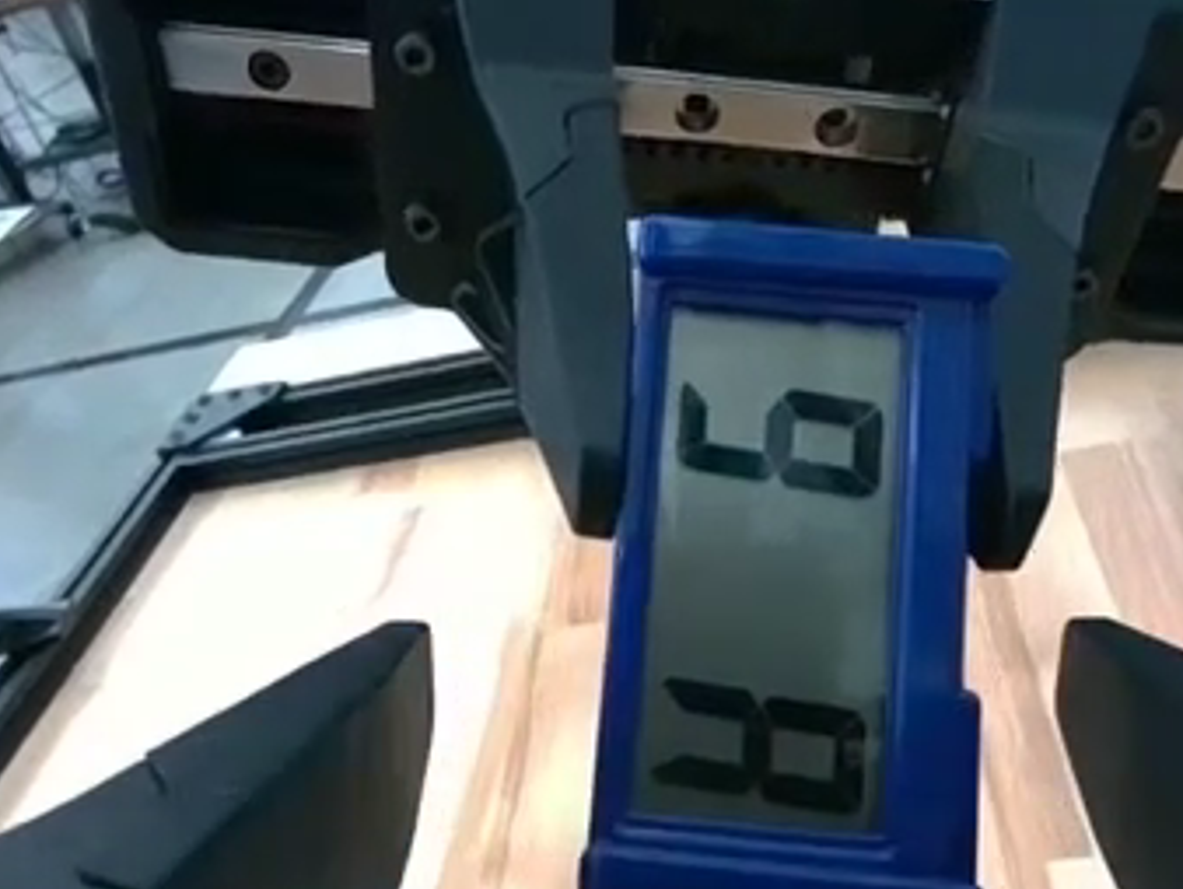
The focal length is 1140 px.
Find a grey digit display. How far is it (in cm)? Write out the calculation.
Pixel: (761, 736)
Opposite edges: (756, 819), (790, 320)
Size in pixels = √((790 − 756)² + (819 − 320)²) = 500 px
Actual size ≈ 4.3 cm
Distance = focal length × actual size / size in pixels = 1140 × 4.3 / 500 = 9.8 cm
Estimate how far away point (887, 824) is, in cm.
9.3
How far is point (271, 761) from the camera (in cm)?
7.4
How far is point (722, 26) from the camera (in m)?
0.148
